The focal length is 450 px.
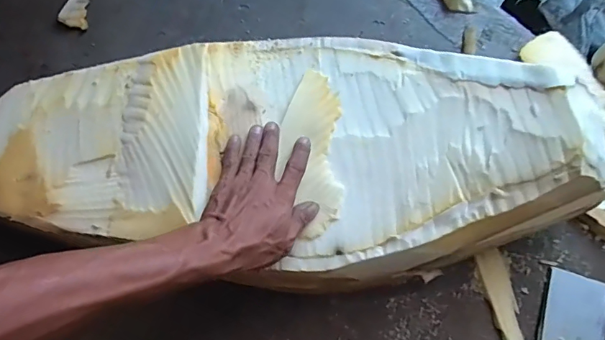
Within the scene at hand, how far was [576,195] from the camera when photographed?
1.622 feet

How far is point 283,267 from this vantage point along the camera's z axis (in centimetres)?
49.1

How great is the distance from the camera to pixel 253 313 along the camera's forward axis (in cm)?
56.2

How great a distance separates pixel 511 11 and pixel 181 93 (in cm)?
52.3

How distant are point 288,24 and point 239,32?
7.4 cm

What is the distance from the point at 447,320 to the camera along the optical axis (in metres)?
0.569

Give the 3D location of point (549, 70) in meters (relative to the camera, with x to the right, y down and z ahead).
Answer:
(0.266, -0.109, 0.498)

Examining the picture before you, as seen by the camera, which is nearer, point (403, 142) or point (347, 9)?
point (403, 142)

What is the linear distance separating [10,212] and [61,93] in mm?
147

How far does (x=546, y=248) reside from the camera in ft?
1.960

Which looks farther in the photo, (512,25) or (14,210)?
(512,25)

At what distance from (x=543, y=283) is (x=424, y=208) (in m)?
0.219

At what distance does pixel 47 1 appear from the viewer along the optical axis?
0.655m

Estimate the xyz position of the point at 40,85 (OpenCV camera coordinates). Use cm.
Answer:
(-31.4, -10.2, 53.1)

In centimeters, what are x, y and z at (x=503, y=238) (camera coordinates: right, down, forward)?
(23.3, 7.9, 53.8)

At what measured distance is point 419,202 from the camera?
49.4 centimetres

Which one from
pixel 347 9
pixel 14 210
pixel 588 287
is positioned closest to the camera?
pixel 14 210

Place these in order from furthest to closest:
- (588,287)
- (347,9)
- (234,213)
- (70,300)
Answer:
(347,9), (588,287), (234,213), (70,300)

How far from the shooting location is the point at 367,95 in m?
0.539

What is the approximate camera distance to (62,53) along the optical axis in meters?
0.630

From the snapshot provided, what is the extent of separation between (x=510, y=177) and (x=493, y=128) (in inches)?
2.21

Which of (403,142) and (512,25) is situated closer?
(403,142)

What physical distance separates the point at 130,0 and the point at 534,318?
702 millimetres
